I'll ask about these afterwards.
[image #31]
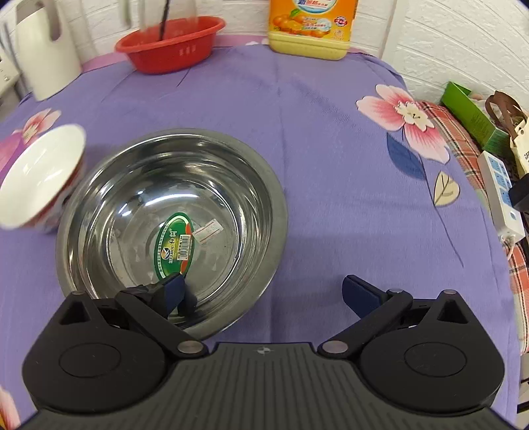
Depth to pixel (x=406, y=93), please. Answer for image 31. Approximately 30.2 cm.
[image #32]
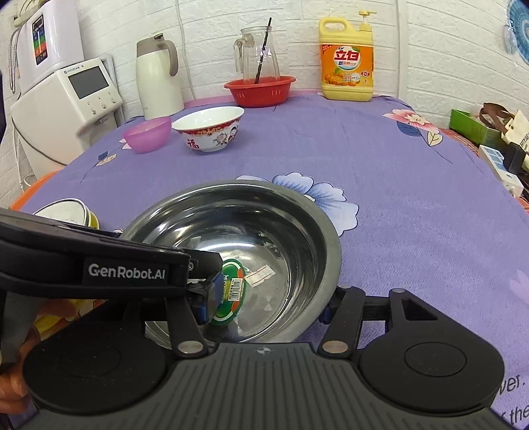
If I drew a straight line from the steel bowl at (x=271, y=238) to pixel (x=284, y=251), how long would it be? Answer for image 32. Approximately 1.2 cm.
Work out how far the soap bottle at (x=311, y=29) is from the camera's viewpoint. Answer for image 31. Approximately 30.2 cm.
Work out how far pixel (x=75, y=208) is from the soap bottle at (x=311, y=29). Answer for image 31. Approximately 38.9 cm.
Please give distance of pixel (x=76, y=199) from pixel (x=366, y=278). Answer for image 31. Approximately 19.3 cm.
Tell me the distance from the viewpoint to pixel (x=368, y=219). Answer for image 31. Approximately 17.7 cm.
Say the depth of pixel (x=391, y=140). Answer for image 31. Approximately 22.1 cm.
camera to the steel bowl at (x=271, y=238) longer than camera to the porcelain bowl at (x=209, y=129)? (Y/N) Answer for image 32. N.
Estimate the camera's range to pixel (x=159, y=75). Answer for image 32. Approximately 55.1 cm.
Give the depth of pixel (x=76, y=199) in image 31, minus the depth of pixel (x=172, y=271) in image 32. 3.6 cm.
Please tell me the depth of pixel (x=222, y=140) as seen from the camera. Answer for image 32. Approximately 33.2 cm.
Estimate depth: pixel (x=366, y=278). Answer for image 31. Approximately 15.3 cm.
